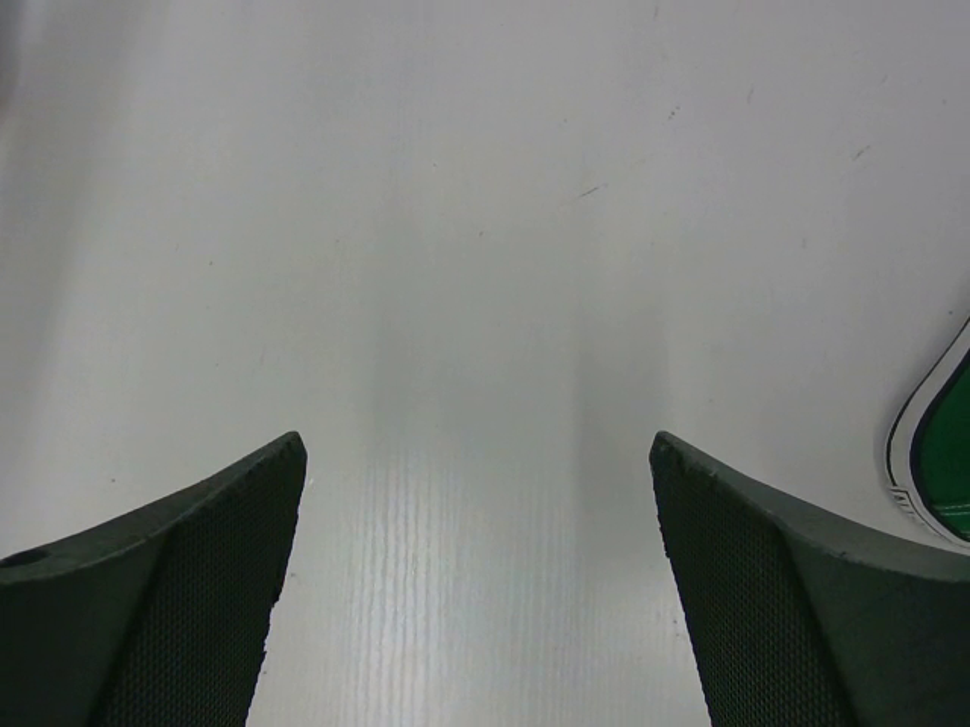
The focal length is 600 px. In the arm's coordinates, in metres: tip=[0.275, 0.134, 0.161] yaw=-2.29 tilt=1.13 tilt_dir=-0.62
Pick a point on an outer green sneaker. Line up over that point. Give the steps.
Outer green sneaker: at (928, 453)
Going straight down, the gripper lands at: (543, 483)
Gap right in the picture ≈ 0.156 m
Gap up in the picture ≈ 0.007 m
Picture right, in the arm's axes = (cos(yaw), sin(yaw)) = (cos(-2.29), sin(-2.29)) = (-0.659, -0.752)
Picture up, in the arm's axes = (-sin(yaw), cos(yaw)) = (0.752, -0.659)
Move = gap right × picture right + gap up × picture up = 0.156 × (-0.659, -0.752) + 0.007 × (0.752, -0.659) = (-0.098, -0.122) m
Target = tip + move = (0.275, 0.134) + (-0.098, -0.122) = (0.177, 0.012) m
Distance to move = √((-0.098)² + (-0.122)²) = 0.156 m
Lined up already (within 0.02 m)? 0.156 ≥ 0.02, so no
